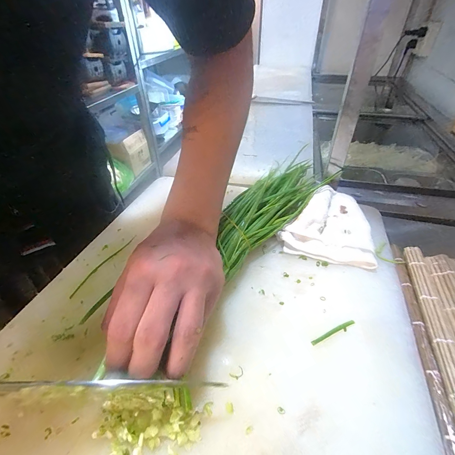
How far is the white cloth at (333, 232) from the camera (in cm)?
37.1
